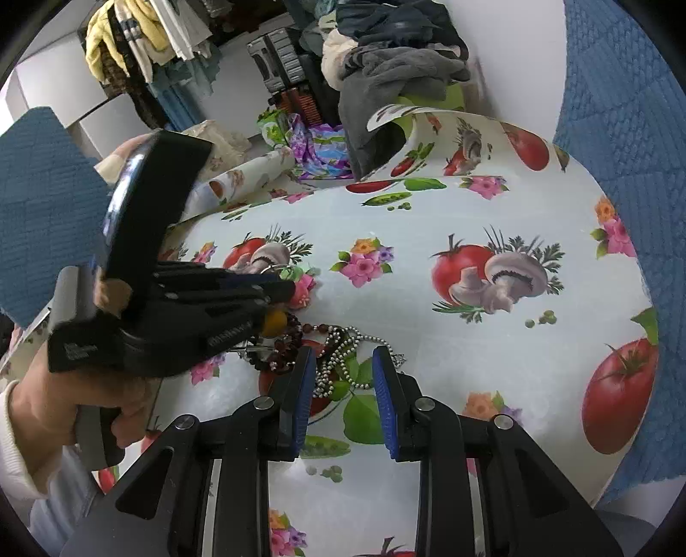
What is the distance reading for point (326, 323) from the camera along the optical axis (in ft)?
0.706

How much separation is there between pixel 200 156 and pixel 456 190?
0.253 m

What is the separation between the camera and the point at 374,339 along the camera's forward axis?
0.194 meters

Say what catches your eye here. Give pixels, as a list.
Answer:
- ball chain (343,355)

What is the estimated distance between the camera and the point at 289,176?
715mm

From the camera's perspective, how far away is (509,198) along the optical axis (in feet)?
0.736

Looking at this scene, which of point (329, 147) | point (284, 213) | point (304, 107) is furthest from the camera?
point (304, 107)

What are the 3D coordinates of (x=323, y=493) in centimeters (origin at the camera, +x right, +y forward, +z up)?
(-1.1, 13.5, -13.7)

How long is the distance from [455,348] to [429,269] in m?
0.074

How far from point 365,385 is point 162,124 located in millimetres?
1968

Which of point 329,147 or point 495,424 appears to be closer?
point 495,424

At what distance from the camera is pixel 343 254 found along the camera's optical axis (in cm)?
25.5

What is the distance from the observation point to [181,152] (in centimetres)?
7.9

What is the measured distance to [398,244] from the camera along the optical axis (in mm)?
240

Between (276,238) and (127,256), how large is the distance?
22.7 cm

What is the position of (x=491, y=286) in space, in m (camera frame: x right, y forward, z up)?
(0.120, 0.185, 0.000)

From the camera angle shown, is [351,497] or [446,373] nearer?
[351,497]

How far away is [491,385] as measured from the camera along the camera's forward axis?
0.145 meters
